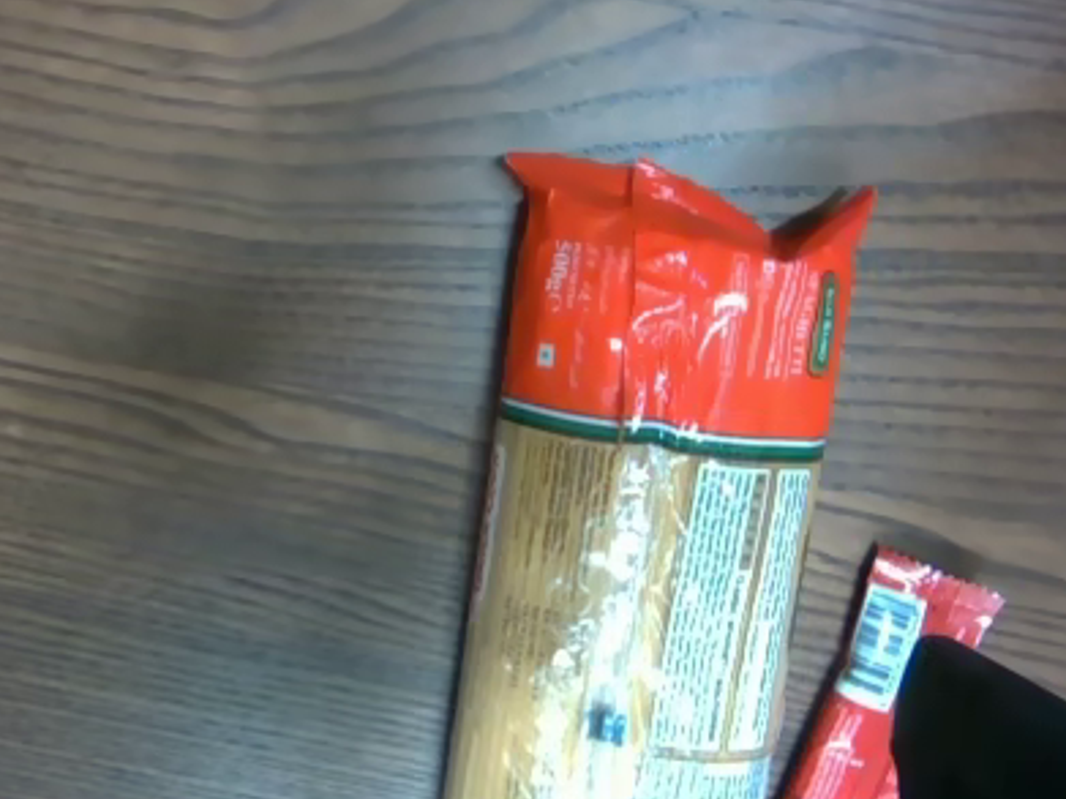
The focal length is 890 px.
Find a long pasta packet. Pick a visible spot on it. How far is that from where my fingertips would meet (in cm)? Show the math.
Where the fingertips would meet: pixel (411, 687), depth ≈ 9.5 cm
Long pasta packet: pixel (661, 565), depth ≈ 21.4 cm
Forward = object depth − fingertip depth = 21.4 − 9.5 = 11.9 cm
Right of the fingertips ≈ 5.9 cm
Down from the fingertips ≈ 1.3 cm
Total distance = √(forward² + right² + down²) = √(11.9² + 5.9² + 1.3²) = 13.3 cm
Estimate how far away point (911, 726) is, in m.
0.08
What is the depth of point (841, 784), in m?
0.25
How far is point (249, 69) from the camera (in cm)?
23.8
